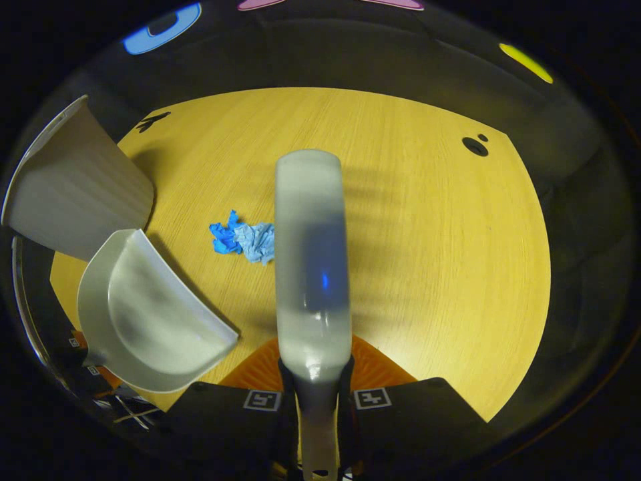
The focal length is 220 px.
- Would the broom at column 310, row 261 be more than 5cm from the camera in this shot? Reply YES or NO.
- YES
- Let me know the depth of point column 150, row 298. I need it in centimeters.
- About 18.6cm.
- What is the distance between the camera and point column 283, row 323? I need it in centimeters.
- Roughly 9.6cm.
